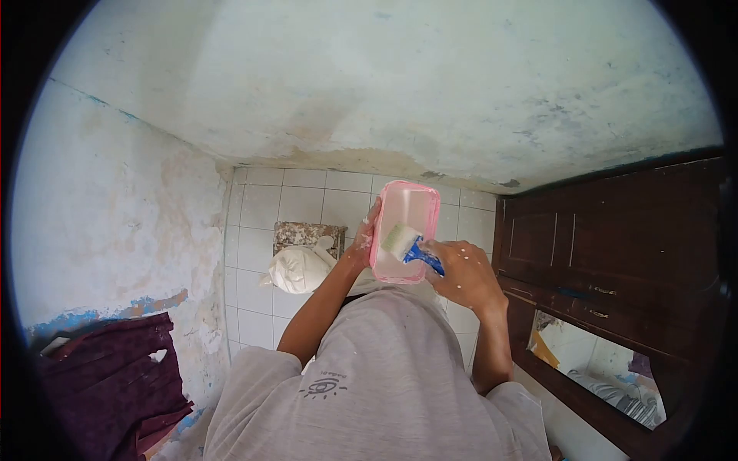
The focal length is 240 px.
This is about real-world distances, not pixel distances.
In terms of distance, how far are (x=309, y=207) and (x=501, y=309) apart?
1.371m

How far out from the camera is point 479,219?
1.541m

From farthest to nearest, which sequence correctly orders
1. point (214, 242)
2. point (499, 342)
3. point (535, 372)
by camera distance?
point (214, 242) → point (535, 372) → point (499, 342)

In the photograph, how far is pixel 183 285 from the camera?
1.003 meters

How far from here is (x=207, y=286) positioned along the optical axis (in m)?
1.265

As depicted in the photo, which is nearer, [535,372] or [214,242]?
[535,372]

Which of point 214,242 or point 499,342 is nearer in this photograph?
point 499,342

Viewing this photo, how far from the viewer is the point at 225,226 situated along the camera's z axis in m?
1.448

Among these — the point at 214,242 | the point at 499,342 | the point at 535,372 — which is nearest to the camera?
the point at 499,342

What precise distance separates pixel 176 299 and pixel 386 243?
1253mm

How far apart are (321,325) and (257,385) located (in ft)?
0.616

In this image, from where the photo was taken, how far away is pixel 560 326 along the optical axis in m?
0.798

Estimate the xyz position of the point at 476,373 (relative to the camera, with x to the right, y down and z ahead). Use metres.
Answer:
(0.193, 0.256, 0.367)

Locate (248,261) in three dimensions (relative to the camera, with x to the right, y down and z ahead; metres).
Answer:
(-0.868, 0.153, 1.463)

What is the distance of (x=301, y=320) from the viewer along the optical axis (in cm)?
42.2

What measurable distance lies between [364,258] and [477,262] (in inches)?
9.52

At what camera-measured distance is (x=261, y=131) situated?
33.15 inches

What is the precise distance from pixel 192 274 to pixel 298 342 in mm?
1189

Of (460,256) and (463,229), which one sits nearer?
(460,256)

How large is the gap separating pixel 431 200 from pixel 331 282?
257 millimetres

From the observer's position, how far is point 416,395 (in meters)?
0.219

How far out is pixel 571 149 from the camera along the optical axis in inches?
23.15

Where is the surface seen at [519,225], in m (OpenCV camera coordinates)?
(0.893, -0.083, 1.262)
